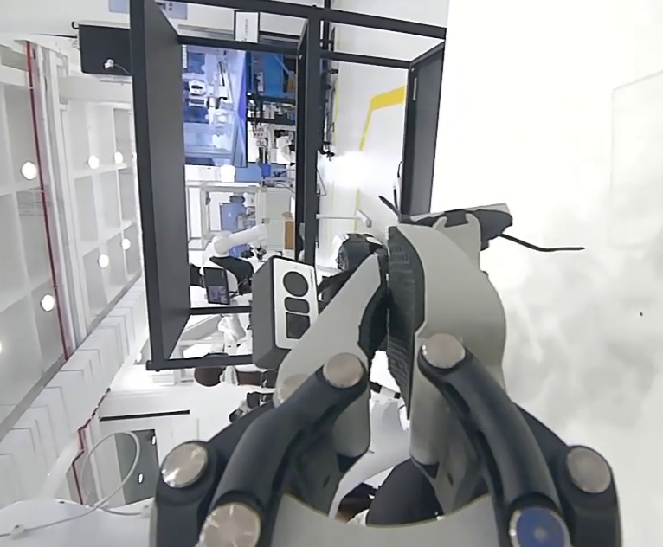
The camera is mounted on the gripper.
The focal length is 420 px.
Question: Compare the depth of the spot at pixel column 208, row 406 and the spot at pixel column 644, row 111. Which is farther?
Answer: the spot at pixel column 208, row 406

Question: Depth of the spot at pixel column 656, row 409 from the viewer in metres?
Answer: 0.24 metres

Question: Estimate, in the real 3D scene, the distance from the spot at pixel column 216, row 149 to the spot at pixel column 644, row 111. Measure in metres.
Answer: 3.98 metres

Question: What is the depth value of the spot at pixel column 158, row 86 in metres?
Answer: 0.84 metres

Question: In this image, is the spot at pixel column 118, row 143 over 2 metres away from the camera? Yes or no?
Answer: yes

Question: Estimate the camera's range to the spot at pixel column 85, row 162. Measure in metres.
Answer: 4.13 metres

